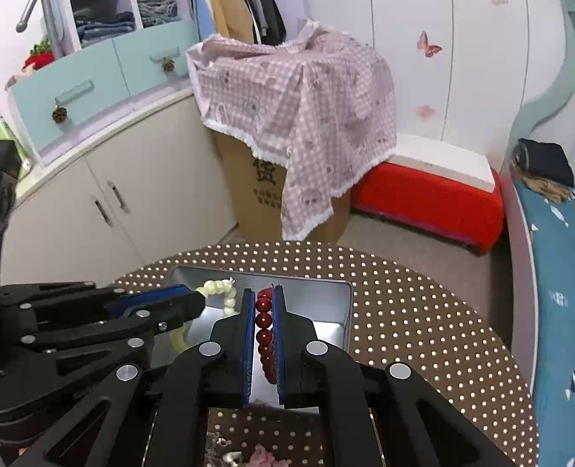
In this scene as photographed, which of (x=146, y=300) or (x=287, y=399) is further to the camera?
(x=146, y=300)

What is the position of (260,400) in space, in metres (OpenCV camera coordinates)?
(-0.018, 0.132, 0.180)

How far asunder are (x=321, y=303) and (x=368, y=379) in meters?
0.14

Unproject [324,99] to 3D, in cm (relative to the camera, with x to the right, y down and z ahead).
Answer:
(11.6, -38.9, 70.1)

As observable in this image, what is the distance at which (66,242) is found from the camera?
577 mm

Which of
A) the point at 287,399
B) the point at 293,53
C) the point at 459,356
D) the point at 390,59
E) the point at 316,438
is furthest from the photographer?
the point at 390,59

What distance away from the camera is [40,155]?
1.657ft

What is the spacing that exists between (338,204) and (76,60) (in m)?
1.16

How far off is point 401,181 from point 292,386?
3.887 ft

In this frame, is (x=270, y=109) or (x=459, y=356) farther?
(x=270, y=109)

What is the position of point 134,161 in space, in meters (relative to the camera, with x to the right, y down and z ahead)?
(-0.482, -0.235, 0.726)

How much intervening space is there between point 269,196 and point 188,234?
37.3 centimetres

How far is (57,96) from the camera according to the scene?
47.8 centimetres

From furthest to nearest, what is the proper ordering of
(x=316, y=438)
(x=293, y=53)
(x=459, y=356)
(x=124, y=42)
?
(x=293, y=53)
(x=124, y=42)
(x=459, y=356)
(x=316, y=438)

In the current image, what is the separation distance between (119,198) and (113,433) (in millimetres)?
847

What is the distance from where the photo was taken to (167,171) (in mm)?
855

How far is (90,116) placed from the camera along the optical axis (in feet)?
2.00

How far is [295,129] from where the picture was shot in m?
0.70

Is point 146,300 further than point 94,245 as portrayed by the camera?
No

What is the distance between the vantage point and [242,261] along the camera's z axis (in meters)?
0.29

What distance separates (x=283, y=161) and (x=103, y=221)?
589 millimetres

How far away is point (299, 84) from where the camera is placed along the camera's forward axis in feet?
2.09

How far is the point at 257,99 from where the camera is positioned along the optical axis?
73.2cm
